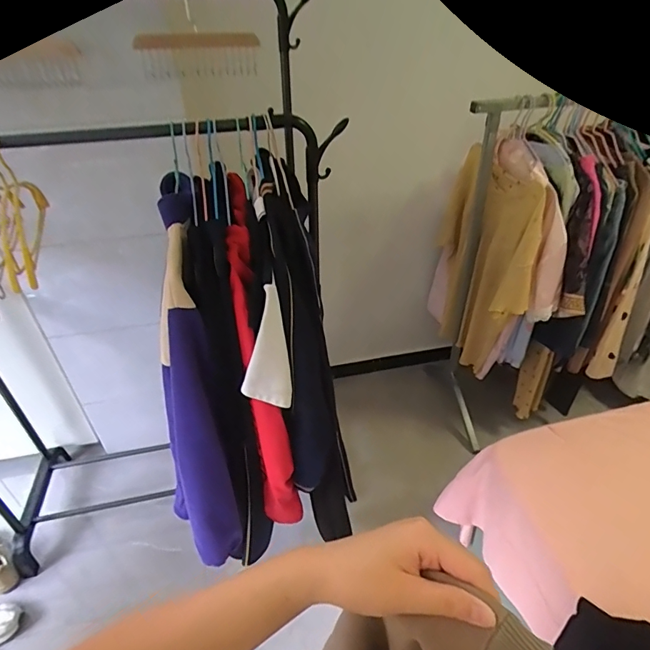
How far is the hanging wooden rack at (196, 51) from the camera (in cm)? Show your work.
Endpoints: (133, 48), (260, 42)
True span: about 27.3 cm
Span in pixels = sqrt((260 - 133)^2 + (48 - 42)^2) = 127 px
Focal length: about 440 px
Distance = focal length * true span / span in pixels = 440 * 27.3 / 127 = 94.6 cm
